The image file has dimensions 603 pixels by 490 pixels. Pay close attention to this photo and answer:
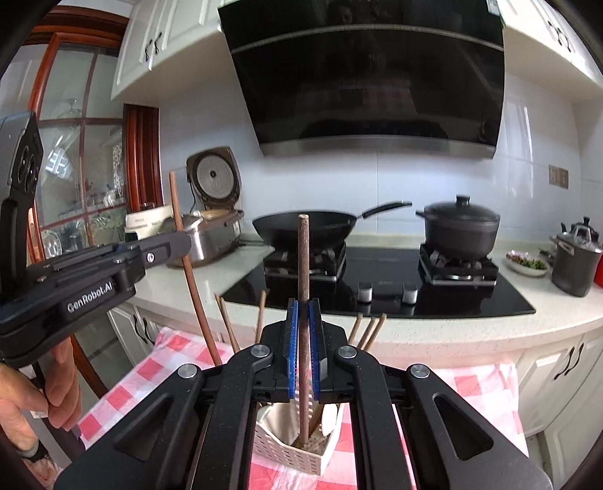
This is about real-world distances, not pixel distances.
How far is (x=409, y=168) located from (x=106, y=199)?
1546mm

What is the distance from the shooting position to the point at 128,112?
2.928 ft

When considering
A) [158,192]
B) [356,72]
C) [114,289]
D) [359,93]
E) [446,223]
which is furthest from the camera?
[158,192]

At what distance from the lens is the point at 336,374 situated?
73 mm

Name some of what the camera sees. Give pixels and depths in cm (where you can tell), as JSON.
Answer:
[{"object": "red-and-white checked cloth", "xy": [482, 385]}, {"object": "lidded pot", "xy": [462, 226], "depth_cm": 46.6}, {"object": "black hob", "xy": [377, 286]}]

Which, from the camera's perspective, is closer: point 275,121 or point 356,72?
point 356,72

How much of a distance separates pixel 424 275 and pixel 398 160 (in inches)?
18.39

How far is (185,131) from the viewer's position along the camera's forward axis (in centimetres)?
101.7

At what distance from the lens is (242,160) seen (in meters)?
0.983

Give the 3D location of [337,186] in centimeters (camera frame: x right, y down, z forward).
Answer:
(13.8, -25.1, 90.6)

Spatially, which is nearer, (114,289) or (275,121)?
(114,289)

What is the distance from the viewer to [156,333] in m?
0.639

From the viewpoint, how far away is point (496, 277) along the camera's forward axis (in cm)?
46.9

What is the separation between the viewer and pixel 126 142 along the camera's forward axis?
95.2cm

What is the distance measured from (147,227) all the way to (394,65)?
1094 millimetres

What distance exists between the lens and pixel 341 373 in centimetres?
7.3

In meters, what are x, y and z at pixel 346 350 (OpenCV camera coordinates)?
(0.017, 0.038, 0.081)

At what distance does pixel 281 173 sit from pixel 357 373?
963 millimetres
